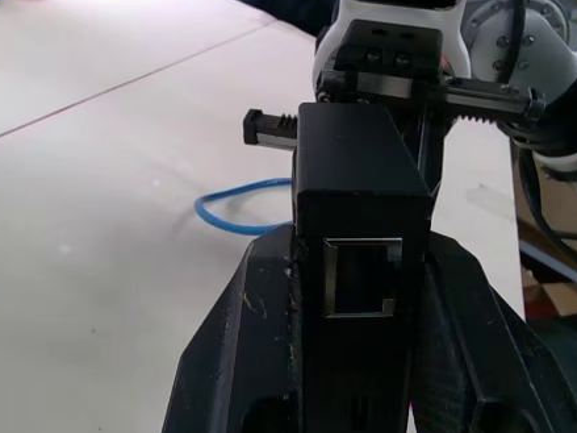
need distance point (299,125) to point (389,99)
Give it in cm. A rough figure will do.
around 7 cm
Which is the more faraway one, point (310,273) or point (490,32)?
point (490,32)
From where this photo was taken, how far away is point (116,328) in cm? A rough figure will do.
around 26 cm
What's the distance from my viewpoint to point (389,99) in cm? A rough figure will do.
around 16 cm
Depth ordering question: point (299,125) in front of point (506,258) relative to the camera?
yes
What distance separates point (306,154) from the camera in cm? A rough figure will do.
around 9 cm
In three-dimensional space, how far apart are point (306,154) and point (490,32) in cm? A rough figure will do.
around 19 cm
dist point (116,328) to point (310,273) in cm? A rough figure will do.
around 21 cm
